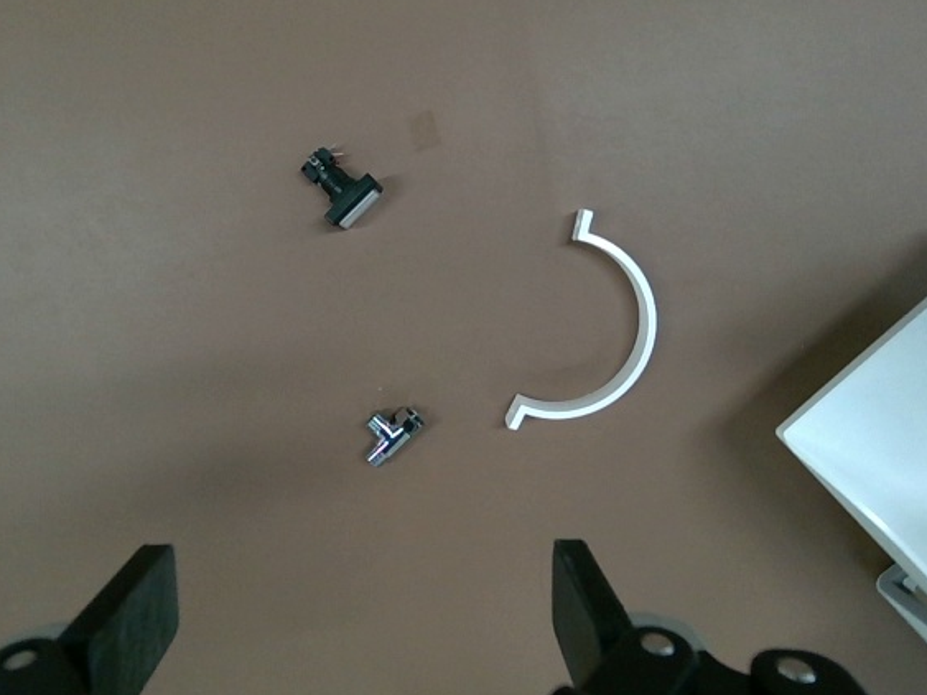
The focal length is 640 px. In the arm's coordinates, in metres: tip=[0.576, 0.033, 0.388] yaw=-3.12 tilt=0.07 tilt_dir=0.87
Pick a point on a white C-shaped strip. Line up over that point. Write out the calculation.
White C-shaped strip: at (555, 410)
Going straight down, the gripper lands at: (419, 320)
Error right in the image ≈ 0.116 m
Error up in the image ≈ -0.078 m
Image right, in the arm's axes = (cos(yaw), sin(yaw)) = (cos(-3.12), sin(-3.12)) = (-1.000, -0.022)
Image up, in the arm's axes = (-sin(yaw), cos(yaw)) = (0.022, -1.000)
Move = error right * image right + error up * image up = 0.116 * (-1.000, -0.022) + (-0.078) * (0.022, -1.000) = (-0.118, 0.075) m
New position = tip + move = (0.576, 0.033) + (-0.118, 0.075) = (0.458, 0.108) m
Distance to move = sqrt((-0.118)^2 + 0.075^2) = 0.140 m
Lined up before the move (within 0.02 m)? 0.140 >= 0.02, so no
